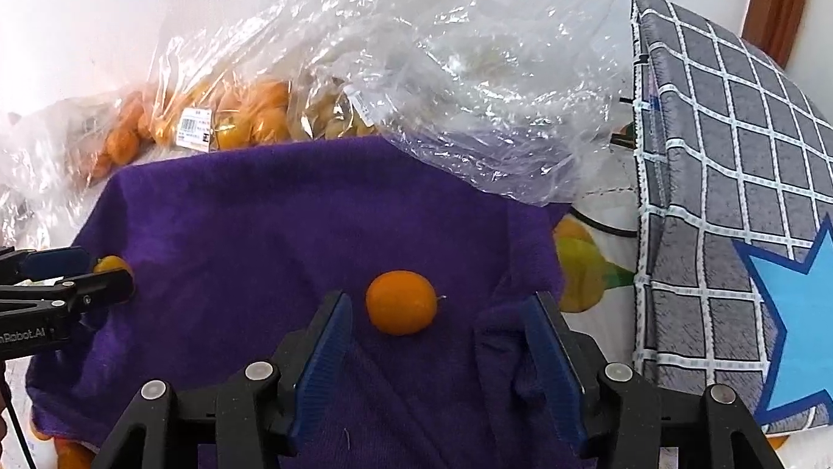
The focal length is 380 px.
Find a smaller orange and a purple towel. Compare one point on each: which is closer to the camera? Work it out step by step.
Smaller orange: at (402, 300), depth ≈ 16.6 cm
Purple towel: at (436, 438), depth ≈ 14.2 cm
Comparison: 14.2 < 16.6
Closer: purple towel
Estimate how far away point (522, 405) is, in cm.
14.4
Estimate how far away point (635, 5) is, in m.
0.256
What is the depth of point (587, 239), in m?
0.218
